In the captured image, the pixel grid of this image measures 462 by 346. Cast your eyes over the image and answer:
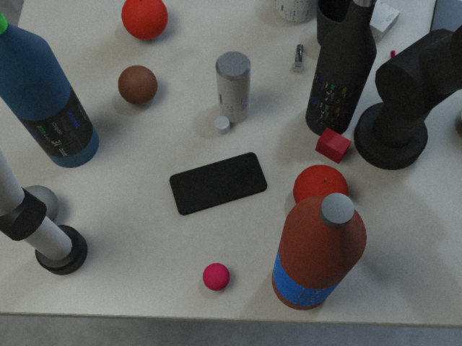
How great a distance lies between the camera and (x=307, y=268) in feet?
1.693

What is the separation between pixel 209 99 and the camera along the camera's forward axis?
877mm

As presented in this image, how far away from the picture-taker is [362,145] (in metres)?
0.802

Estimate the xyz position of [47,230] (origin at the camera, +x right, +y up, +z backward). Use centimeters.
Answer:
(-23.7, -7.4, -64.6)

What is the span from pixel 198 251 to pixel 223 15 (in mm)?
462

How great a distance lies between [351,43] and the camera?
64.5 centimetres

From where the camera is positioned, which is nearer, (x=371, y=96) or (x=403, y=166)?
(x=403, y=166)

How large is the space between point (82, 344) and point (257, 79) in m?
0.968

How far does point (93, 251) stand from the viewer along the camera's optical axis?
2.522ft

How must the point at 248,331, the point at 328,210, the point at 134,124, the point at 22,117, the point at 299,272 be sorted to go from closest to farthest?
1. the point at 328,210
2. the point at 299,272
3. the point at 22,117
4. the point at 134,124
5. the point at 248,331

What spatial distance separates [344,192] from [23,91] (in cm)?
45.8

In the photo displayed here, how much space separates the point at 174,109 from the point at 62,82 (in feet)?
0.772

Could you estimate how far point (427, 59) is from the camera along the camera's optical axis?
60.8 cm

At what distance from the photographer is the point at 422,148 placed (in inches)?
31.20

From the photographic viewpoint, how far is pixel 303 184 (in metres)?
0.736

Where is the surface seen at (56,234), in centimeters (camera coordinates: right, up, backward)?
(-23.6, -8.3, -67.7)

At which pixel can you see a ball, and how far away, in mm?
(216, 277), 709 mm

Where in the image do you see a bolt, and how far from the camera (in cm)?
(298,60), 89.0 cm
